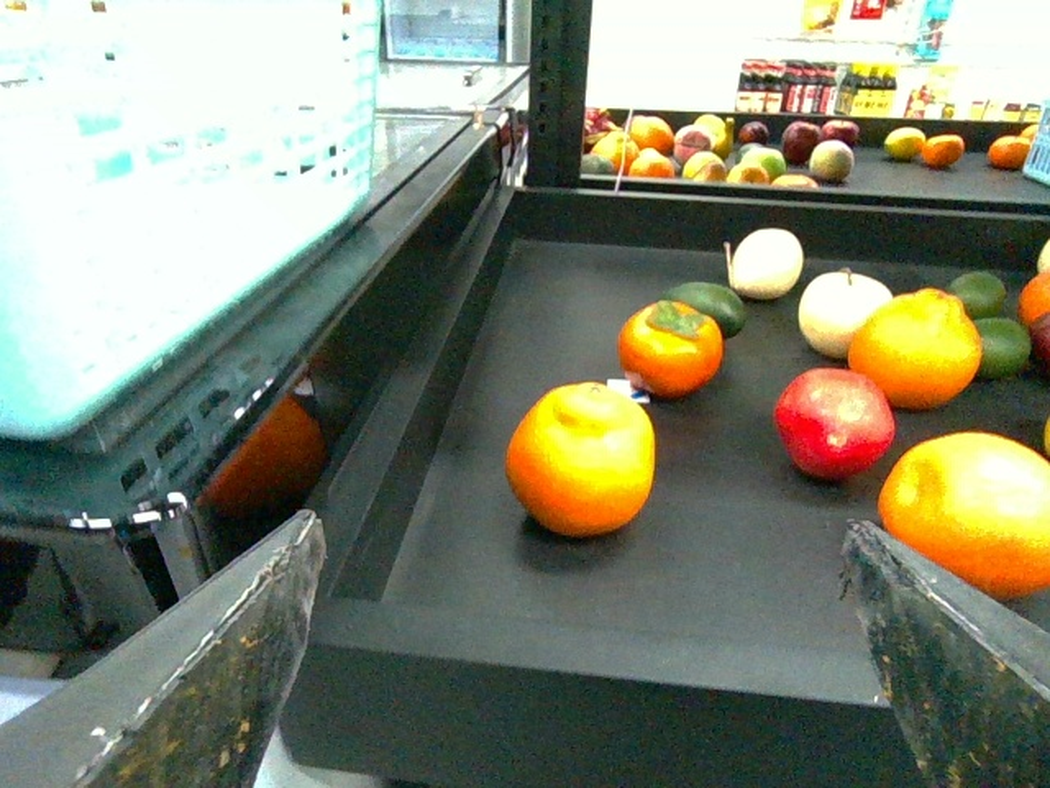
[INFO] required jaw opening for the orange fruit: 9.3cm
[INFO] the orange fruit depth: 38.8cm
